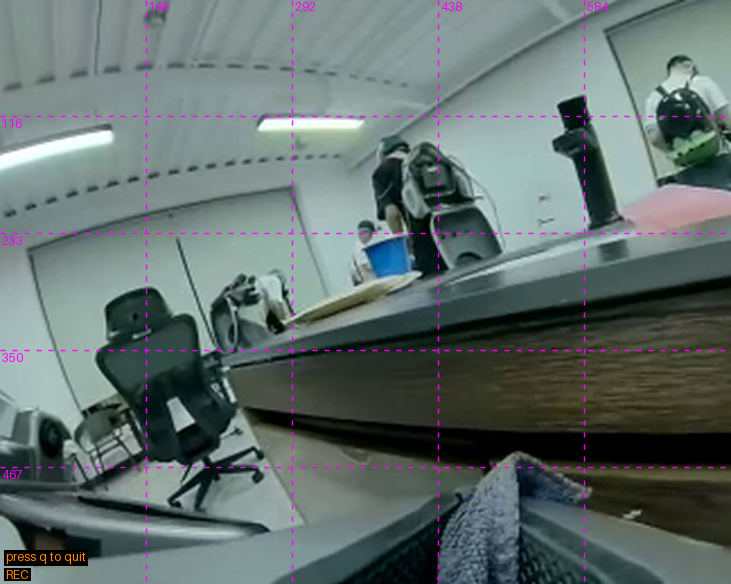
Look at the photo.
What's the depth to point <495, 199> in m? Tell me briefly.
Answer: The depth is 3.72 m.
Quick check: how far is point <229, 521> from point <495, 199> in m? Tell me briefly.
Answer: roughly 4.08 m
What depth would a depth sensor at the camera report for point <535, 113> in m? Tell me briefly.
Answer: Estimated at 3.14 m.
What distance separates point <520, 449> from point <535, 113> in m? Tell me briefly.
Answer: The distance is about 3.97 m.
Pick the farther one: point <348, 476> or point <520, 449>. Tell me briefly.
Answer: Point <348, 476> is the more distant one.
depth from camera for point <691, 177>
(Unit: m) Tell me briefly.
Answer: Estimated at 1.38 m.
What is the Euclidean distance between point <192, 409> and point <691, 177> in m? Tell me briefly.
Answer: Somewhere around 3.08 m.
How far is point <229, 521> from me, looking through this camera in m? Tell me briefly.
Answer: It's roughly 0.13 m from the lens.
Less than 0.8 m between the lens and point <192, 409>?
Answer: No.
